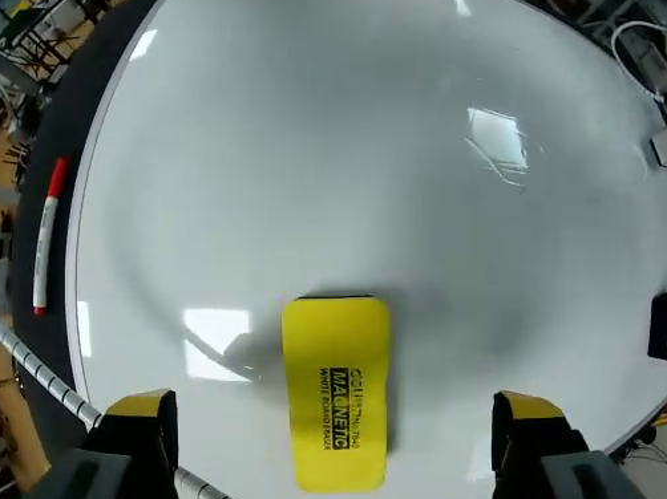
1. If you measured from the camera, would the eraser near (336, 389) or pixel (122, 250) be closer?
the eraser near (336, 389)
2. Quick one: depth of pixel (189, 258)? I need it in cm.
approx. 15.0 cm
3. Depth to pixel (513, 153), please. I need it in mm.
approx. 162 mm
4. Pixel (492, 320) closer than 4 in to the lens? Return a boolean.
false
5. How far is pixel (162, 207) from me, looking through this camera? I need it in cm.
approx. 15.4 cm
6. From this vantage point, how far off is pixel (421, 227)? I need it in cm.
approx. 15.3 cm
